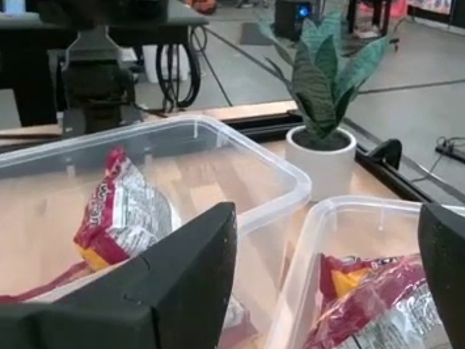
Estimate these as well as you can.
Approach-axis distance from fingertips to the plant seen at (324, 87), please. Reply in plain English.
Along the gripper's pointing direction, the plant seen at (324, 87) lies ahead of the fingertips by 420mm.
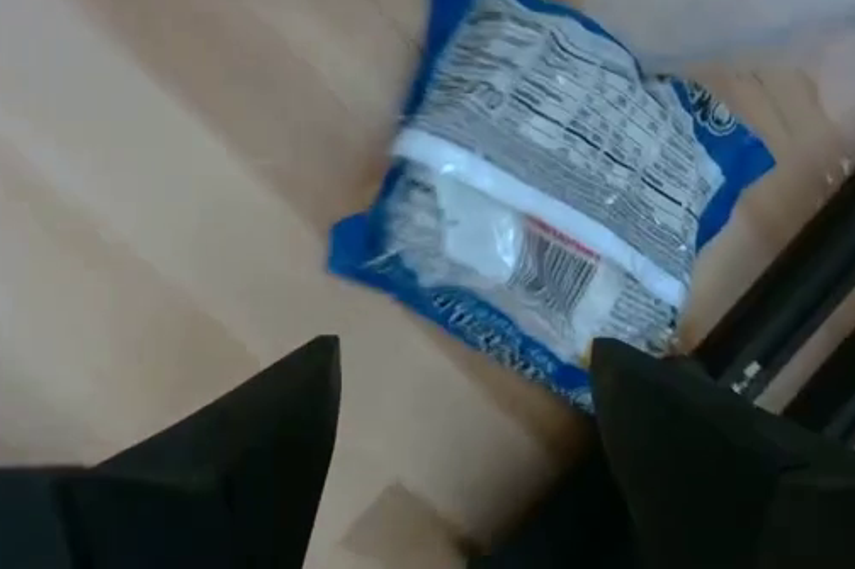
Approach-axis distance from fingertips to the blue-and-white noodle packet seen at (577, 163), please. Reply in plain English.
Along the gripper's pointing direction, the blue-and-white noodle packet seen at (577, 163) lies ahead of the fingertips by 68mm.
